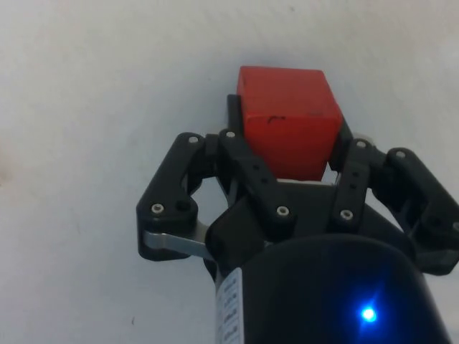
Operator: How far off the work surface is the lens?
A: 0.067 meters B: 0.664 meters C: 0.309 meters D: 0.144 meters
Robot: C
